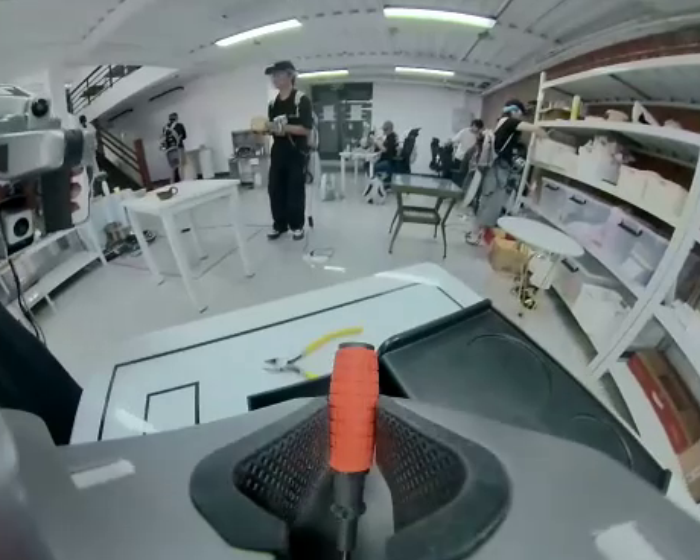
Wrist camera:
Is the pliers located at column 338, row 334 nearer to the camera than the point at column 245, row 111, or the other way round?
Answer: The pliers located at column 338, row 334
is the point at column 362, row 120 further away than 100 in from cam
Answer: Yes
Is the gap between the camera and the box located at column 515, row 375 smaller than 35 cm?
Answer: Yes
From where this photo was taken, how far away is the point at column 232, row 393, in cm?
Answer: 21.6 cm
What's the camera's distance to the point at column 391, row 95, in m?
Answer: 5.032 m
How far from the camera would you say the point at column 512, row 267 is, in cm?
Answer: 202.1 cm
